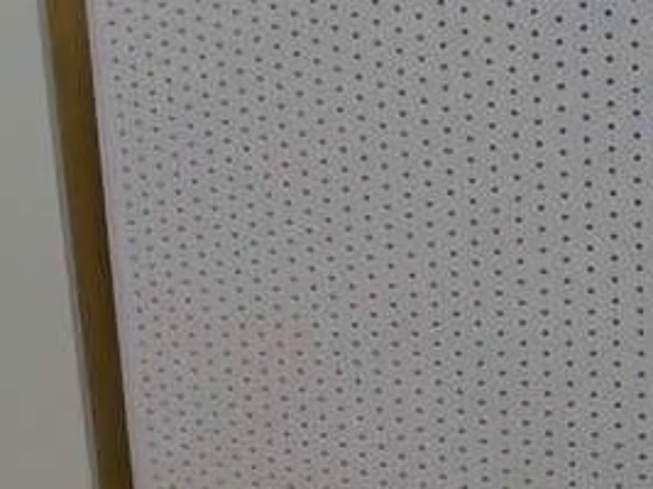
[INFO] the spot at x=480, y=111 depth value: 75.0 cm.
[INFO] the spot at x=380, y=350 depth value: 79.7 cm.
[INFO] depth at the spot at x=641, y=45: 71.0 cm.
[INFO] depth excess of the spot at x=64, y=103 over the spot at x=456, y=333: 14.3 cm.
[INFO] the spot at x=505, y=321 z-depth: 76.1 cm.
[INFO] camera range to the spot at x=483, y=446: 77.6 cm.
